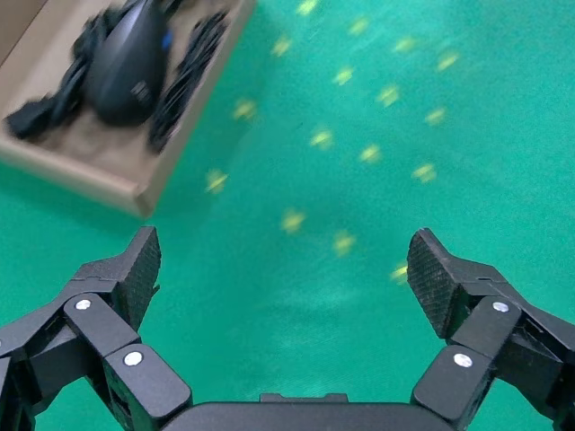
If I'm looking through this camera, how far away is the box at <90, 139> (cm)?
Around 30.2cm
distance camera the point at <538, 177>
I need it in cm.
Around 33.5cm
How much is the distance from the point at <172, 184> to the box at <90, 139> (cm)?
Around 7.7cm
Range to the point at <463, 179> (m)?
Around 0.327m
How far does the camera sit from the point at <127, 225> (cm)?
Around 28.5cm
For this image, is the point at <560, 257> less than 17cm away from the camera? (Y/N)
N
